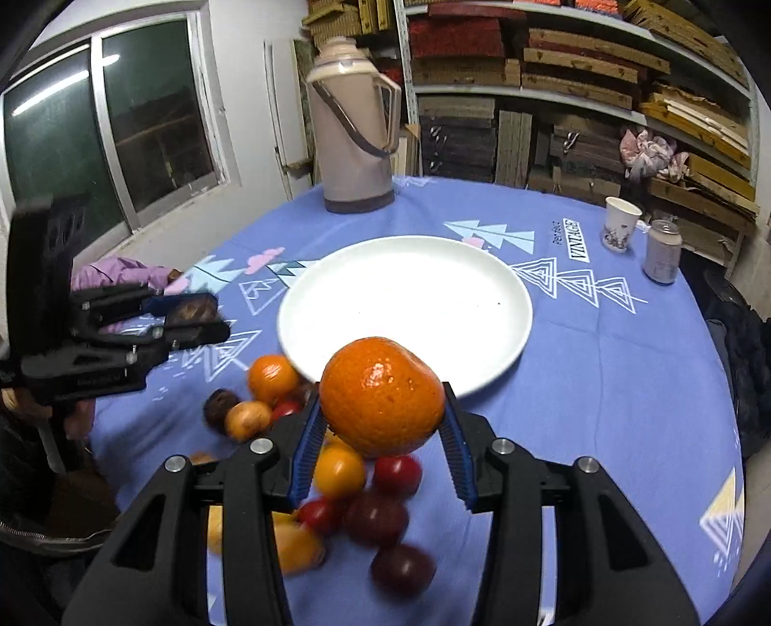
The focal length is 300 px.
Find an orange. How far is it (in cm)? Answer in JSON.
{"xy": [381, 398], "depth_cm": 9.6}
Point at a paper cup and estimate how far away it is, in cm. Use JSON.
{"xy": [622, 216], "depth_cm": 35.1}
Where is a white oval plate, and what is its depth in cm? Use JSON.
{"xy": [448, 301], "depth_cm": 32.8}
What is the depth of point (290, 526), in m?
0.142
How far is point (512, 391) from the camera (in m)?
0.237
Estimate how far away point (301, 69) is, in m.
1.232
